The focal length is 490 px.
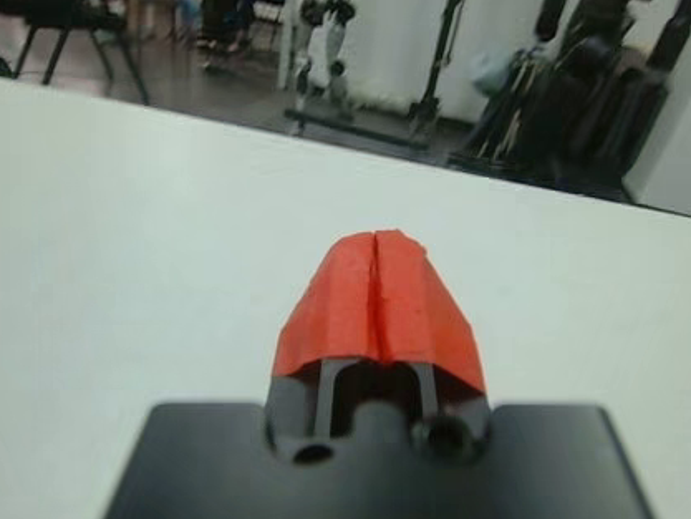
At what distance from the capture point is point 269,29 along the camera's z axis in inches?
170.32

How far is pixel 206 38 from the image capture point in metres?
4.22

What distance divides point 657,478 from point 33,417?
11.54 inches

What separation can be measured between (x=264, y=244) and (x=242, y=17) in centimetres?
430.5

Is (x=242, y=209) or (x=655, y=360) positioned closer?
(x=655, y=360)

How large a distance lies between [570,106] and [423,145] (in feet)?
4.65

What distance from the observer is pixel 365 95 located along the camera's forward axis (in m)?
3.52

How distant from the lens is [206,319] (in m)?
0.29

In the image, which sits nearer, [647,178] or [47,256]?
[47,256]

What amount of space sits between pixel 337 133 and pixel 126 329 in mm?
2879

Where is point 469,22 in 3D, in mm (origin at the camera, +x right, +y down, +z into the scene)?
(792, -1502, 3191)

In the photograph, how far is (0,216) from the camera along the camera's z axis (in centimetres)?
35.0

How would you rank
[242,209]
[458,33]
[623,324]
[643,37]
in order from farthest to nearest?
[458,33] → [643,37] → [242,209] → [623,324]

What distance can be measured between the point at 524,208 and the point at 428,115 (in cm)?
283.2

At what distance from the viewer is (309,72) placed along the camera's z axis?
3.30m

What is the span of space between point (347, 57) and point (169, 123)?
10.260ft

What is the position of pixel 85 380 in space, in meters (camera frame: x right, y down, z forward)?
(-0.123, 0.057, 0.237)

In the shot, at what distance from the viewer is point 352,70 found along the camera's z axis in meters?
3.47

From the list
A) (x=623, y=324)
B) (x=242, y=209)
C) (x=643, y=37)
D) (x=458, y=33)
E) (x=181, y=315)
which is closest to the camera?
(x=181, y=315)

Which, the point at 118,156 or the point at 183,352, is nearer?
the point at 183,352

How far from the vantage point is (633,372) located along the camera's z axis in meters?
0.31

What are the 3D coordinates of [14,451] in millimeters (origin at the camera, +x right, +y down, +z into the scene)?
(-133, 77, 200)

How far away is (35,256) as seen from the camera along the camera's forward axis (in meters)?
0.32
